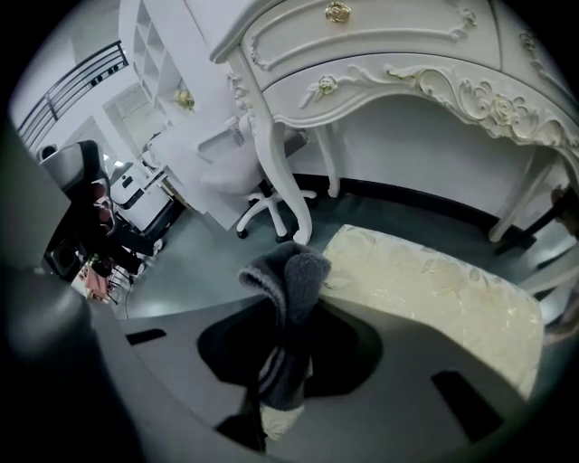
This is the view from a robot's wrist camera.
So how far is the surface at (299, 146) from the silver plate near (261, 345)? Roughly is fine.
Not found.
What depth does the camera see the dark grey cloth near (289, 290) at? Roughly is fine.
85 mm.
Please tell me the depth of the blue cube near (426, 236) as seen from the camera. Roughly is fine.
Not visible.
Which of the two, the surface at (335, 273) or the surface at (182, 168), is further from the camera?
The surface at (182, 168).
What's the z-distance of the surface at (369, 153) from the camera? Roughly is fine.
555 mm.
